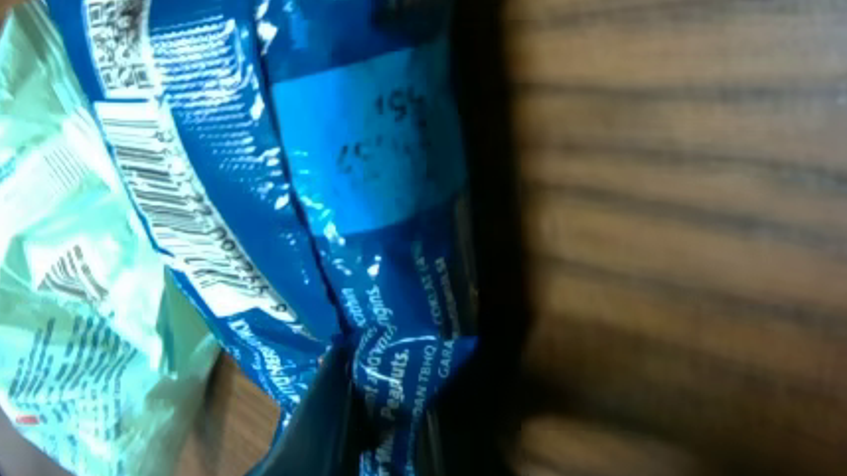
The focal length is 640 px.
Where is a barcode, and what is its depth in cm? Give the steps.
Position in the image: (190, 234)
Endpoints: (113, 103), (244, 311)
Apparent size = √((244 - 113)² + (311 - 103)²) = 246 px
Physical size ≈ 3.4 cm
Distance = focal length × physical size / apparent size = 640 × 3.4 / 246 = 8.8 cm
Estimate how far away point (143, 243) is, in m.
0.114
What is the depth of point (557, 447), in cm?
8.9
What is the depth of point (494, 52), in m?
0.082
